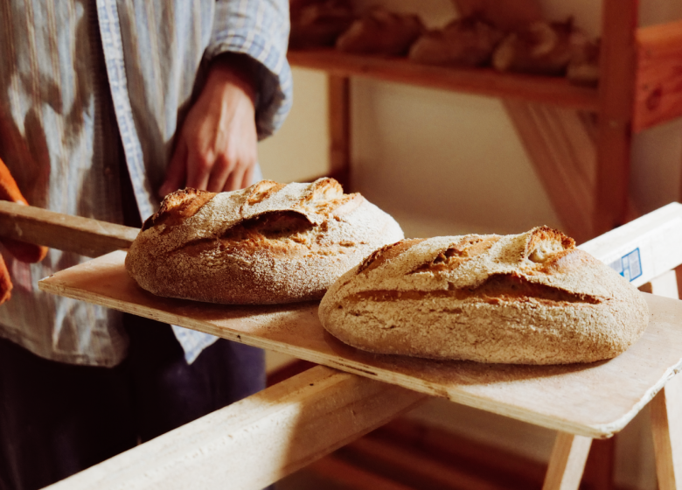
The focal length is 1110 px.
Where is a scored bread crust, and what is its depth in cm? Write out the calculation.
Pixel: (487, 300)
Endpoints: (324, 297), (647, 308)
Size in the image = sqrt((647 - 324)^2 + (308 - 297)^2) = 323 px
True size ≈ 29.0 cm
Depth = focal length * true size / size in the image = 1110 * 29.0 / 323 = 99.7 cm
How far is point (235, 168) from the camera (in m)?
1.45
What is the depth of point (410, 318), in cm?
100.3
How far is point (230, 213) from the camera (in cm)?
113.2
